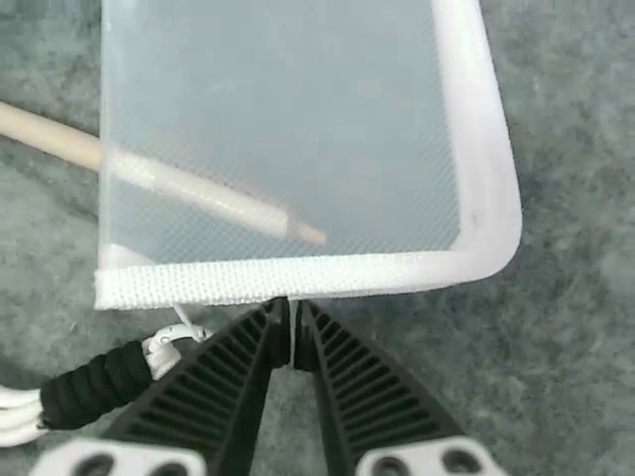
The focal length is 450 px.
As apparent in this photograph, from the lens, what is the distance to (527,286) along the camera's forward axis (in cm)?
15.9

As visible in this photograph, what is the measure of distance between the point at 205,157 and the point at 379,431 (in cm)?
11.3

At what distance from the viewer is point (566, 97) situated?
173mm

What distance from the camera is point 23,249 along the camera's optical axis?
155 mm

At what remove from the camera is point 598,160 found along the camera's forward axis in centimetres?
16.8

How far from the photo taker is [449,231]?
0.520 feet

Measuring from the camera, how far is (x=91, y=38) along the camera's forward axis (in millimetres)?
168

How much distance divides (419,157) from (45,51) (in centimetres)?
14.5

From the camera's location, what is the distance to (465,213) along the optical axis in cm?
15.9

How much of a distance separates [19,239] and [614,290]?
8.26 inches

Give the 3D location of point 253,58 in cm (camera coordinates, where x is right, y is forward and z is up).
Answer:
(-2.7, 16.9, 6.8)

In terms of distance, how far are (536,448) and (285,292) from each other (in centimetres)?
10.1

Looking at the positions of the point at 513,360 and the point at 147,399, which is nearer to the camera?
the point at 147,399

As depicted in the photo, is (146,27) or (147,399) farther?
(146,27)

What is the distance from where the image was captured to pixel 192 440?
82mm

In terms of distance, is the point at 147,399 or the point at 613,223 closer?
the point at 147,399

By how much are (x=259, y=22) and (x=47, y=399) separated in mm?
149

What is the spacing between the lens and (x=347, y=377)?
0.098 m

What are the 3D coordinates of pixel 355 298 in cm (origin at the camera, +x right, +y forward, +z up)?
(1.0, 15.6, -2.1)

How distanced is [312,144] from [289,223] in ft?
0.106

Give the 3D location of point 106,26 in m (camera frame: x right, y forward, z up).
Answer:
(-0.082, 0.168, 0.080)
